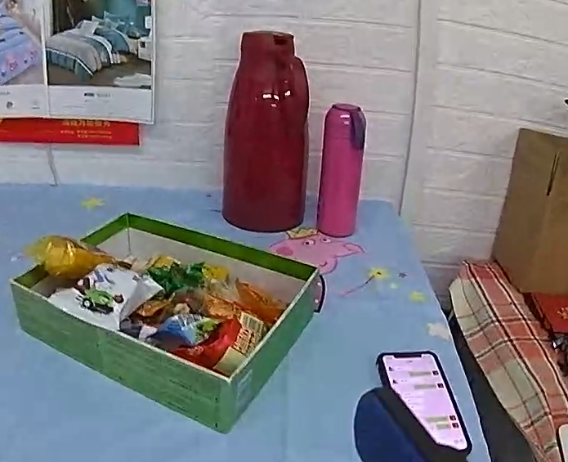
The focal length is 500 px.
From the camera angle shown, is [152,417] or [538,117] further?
[538,117]

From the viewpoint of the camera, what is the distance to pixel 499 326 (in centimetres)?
73.9

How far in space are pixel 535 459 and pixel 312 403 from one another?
1.059 feet

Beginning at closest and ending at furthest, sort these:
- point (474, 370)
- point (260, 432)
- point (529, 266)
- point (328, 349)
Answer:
point (260, 432) → point (328, 349) → point (474, 370) → point (529, 266)

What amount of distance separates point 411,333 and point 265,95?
387mm

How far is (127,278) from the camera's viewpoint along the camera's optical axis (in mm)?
488

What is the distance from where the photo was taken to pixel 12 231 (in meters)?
0.731

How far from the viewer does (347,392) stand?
492 millimetres

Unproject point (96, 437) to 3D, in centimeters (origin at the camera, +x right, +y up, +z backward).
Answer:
(-16.1, -18.7, -40.3)

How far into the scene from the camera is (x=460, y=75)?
32.20 inches

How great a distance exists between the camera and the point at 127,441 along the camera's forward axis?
40.3 centimetres

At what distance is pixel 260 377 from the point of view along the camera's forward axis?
46.9 cm

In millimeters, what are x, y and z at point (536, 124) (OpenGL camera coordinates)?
(489, 195, -851)

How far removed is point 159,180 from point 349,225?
0.360 m

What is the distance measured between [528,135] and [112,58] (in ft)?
2.432

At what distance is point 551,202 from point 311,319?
471mm

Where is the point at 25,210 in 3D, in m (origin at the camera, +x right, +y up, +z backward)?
(-0.452, 0.039, -0.803)

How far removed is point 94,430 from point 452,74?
769 mm

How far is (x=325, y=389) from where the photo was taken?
492 millimetres

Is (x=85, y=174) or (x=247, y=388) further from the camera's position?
(x=85, y=174)

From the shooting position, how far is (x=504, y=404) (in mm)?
632

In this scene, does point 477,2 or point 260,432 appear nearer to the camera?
point 260,432

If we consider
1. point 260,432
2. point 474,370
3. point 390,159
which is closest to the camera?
point 260,432
